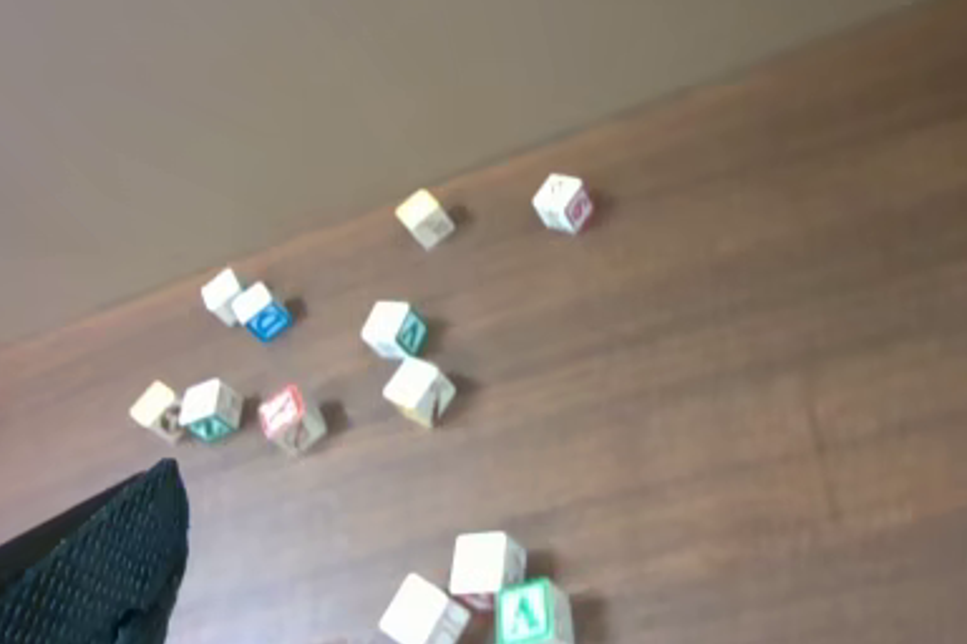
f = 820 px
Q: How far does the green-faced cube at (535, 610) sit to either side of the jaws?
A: Left: 2.4 cm
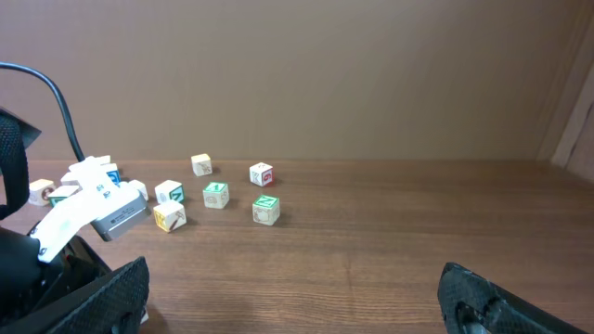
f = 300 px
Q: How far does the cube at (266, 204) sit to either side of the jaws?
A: Left: 4.0 cm
